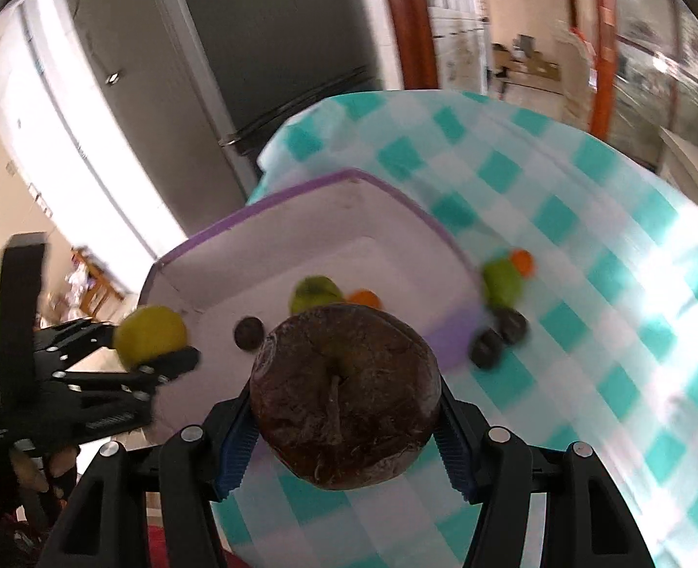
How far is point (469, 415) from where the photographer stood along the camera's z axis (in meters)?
0.084

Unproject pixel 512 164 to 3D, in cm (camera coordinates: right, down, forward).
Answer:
(24.2, -18.2, 37.4)

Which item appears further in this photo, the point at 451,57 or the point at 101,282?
the point at 101,282

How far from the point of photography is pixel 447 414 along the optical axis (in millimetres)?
86

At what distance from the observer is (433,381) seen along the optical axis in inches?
3.50

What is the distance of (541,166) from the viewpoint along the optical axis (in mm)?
339

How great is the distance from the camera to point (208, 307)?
41.1 centimetres

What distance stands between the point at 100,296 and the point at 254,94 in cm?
194.9

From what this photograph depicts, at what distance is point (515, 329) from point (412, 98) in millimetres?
347

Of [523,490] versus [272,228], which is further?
[272,228]

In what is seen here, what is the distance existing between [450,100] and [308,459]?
1.687 feet

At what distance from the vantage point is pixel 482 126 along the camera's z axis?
0.398 metres

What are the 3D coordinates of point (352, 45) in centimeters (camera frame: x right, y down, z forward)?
(1.5, -86.7, 83.2)

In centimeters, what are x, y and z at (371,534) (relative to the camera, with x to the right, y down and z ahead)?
(2.2, 22.8, 20.4)

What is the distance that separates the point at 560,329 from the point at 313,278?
304 millimetres

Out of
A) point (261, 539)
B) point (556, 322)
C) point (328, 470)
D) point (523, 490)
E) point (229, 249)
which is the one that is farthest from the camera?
point (229, 249)

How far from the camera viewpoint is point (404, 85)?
1024mm

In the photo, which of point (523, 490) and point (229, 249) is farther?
point (229, 249)

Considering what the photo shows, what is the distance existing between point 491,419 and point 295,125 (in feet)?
1.378

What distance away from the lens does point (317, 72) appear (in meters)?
0.734

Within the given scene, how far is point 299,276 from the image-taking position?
436 millimetres

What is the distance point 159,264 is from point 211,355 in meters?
0.144

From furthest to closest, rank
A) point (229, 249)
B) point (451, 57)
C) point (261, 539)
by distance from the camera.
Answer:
point (451, 57), point (229, 249), point (261, 539)
